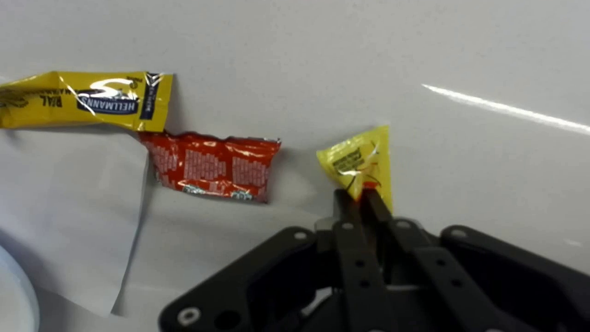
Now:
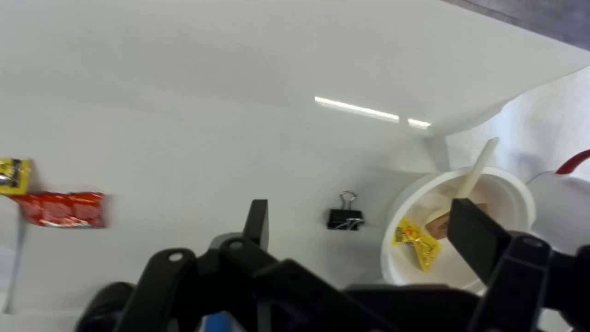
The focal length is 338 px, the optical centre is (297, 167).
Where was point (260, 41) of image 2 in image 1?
out of view
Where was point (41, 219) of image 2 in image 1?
[179, 180]
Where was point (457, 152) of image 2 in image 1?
out of view
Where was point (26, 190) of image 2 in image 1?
[162, 125]
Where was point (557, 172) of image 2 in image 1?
out of view
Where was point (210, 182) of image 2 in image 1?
[464, 139]
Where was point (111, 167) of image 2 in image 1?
[298, 97]
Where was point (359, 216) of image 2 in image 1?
out of view
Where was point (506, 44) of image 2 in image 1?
out of view
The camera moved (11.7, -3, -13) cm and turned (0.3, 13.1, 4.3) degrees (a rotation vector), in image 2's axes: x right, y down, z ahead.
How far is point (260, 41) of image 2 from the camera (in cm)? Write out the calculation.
Same point in image 1: out of view, so can't triangulate
Depth by eye ~ 26.9 cm
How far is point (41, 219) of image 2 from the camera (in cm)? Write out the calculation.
Same point in image 1: (179, 180)
Lens distortion: small
With the camera's turn undone = (179, 180) rotated by (-0.3, -13.1, -4.3) degrees = (85, 196)
Disparity in x = 85 - 41 = 44 px
Pixels from centre = 85 - 297 = -212 px
Depth = (focal length * move right - pixels from centre * move ahead) / disparity = (338 * 11.7 - (-212) * (-13)) / 44 = (3954.6 - 2756) / 44 = 1198.6 / 44 = 27.2 cm
